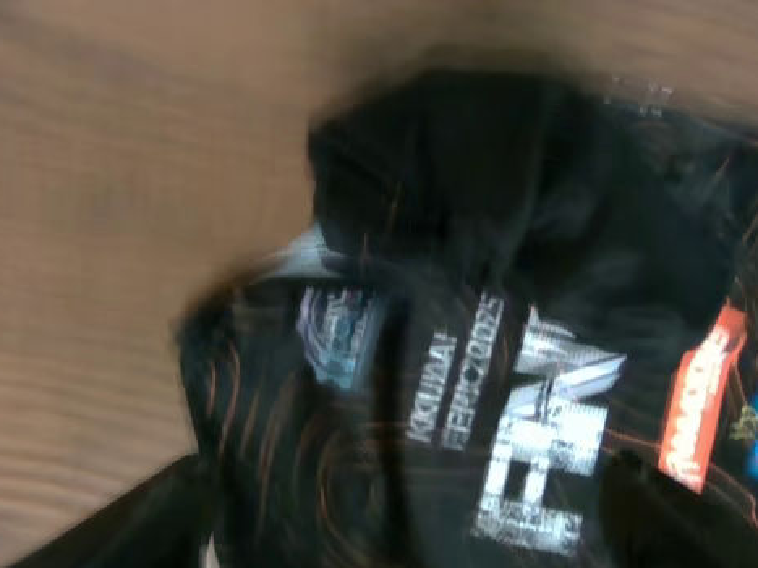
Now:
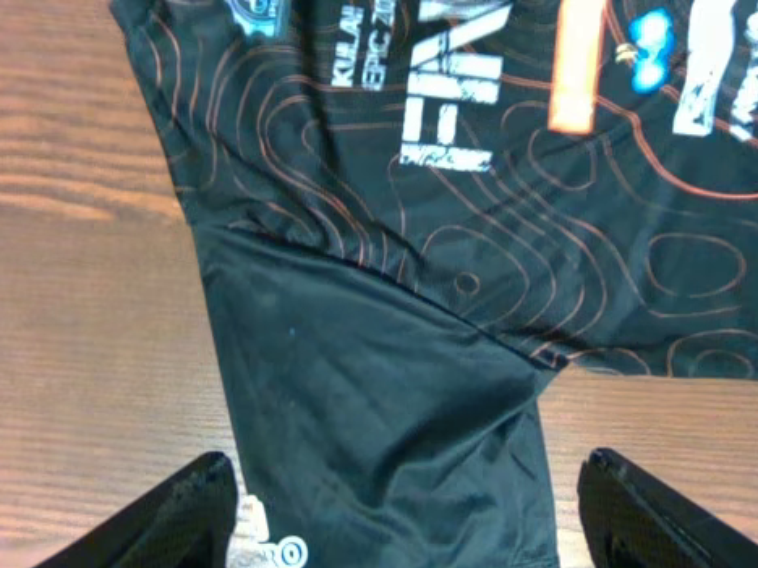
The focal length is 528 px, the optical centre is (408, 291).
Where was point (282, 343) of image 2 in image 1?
out of view
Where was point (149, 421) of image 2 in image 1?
out of view
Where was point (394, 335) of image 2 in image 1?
out of view
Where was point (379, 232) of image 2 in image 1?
out of view
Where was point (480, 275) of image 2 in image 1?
out of view
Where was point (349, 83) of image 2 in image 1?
[427, 432]
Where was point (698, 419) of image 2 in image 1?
out of view
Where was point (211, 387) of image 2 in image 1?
out of view
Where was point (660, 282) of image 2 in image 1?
out of view
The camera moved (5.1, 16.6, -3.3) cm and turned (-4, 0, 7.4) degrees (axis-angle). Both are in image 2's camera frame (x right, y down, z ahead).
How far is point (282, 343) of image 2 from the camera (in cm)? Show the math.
Match in image 1: out of view, so can't triangulate
Depth ≈ 29.6 cm
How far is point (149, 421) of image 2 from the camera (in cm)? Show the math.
Match in image 1: out of view, so can't triangulate
Depth ≈ 29.5 cm
